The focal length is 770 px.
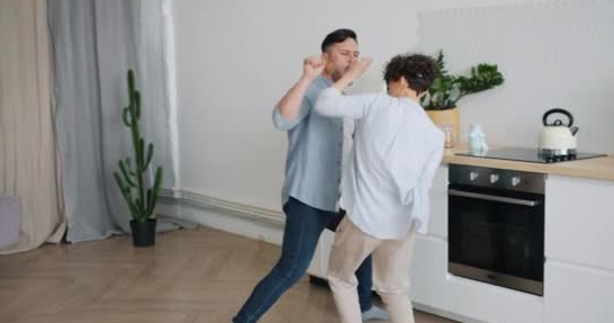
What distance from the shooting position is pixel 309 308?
3792 mm

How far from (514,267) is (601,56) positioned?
1030 mm

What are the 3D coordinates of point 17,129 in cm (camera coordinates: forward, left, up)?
(524, 197, 21)

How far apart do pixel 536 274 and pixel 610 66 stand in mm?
998

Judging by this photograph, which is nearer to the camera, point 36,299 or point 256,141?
point 36,299

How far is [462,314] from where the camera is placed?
3.47 meters

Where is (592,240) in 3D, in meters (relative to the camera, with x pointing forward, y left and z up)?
(2.96, -1.11, -0.31)

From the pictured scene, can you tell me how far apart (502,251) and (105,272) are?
244cm

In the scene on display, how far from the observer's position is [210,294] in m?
4.11

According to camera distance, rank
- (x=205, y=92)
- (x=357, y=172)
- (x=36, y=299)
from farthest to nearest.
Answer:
1. (x=205, y=92)
2. (x=36, y=299)
3. (x=357, y=172)

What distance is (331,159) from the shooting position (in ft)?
9.65

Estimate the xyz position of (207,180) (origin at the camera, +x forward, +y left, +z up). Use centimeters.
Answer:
(590, 77, -15)

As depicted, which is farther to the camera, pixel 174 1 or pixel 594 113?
pixel 174 1

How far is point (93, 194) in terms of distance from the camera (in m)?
5.55

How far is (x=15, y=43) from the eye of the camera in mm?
5167

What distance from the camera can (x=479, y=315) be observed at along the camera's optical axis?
3.39 metres

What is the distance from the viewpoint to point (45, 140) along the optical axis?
5.37m

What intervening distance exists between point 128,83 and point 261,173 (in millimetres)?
1120

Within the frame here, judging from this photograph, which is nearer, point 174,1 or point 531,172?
point 531,172

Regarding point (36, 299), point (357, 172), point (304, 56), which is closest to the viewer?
point (357, 172)

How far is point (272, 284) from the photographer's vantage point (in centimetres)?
301

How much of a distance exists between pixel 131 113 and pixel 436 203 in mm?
2628

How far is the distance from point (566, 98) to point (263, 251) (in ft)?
7.57
